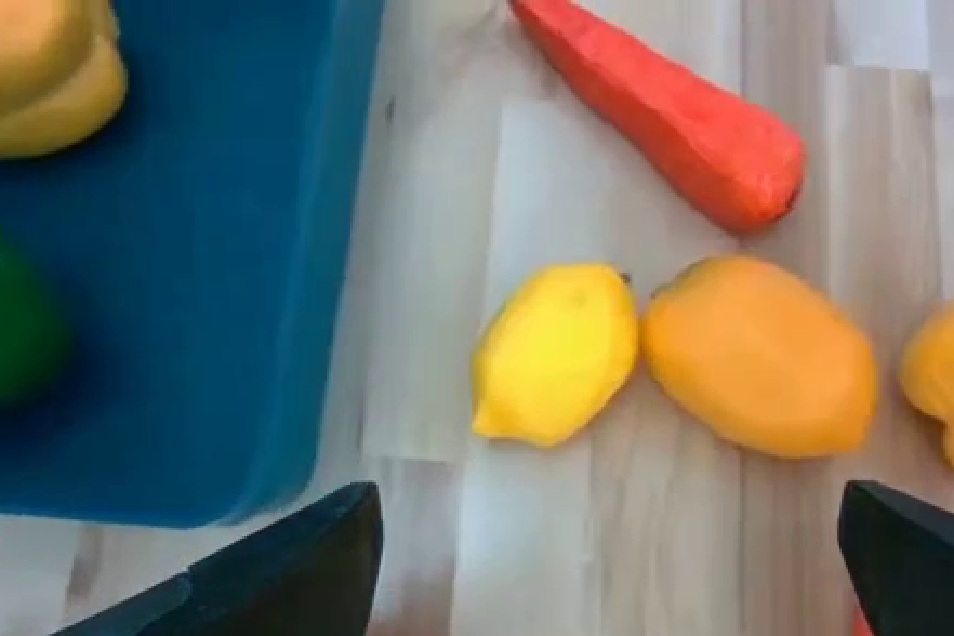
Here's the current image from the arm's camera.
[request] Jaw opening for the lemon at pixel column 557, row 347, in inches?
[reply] I'd estimate 2 inches.
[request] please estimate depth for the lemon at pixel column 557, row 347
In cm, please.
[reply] Roughly 21 centimeters.
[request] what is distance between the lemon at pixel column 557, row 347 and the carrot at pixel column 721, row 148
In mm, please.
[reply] They're about 99 millimeters apart.
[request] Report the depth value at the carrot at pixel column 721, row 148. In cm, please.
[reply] Roughly 25 centimeters.
